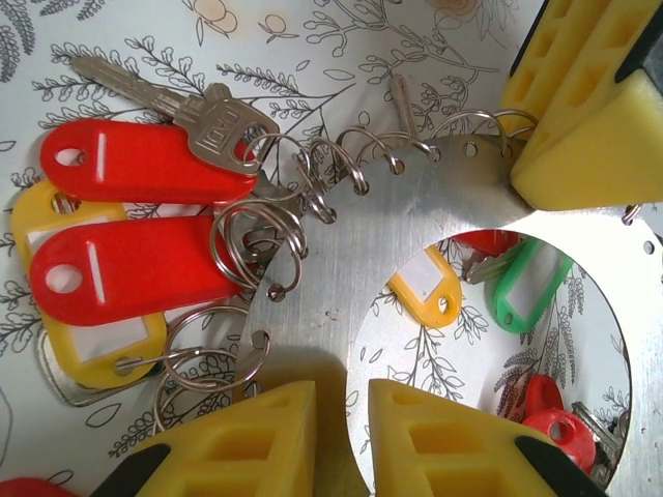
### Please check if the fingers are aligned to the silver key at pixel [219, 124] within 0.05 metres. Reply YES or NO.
NO.

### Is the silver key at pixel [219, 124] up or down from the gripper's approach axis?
Up.

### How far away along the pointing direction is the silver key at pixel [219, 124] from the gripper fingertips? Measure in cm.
4.3 centimetres.

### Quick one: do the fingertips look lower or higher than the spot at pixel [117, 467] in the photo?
Higher.

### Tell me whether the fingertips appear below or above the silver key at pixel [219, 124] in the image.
Below.

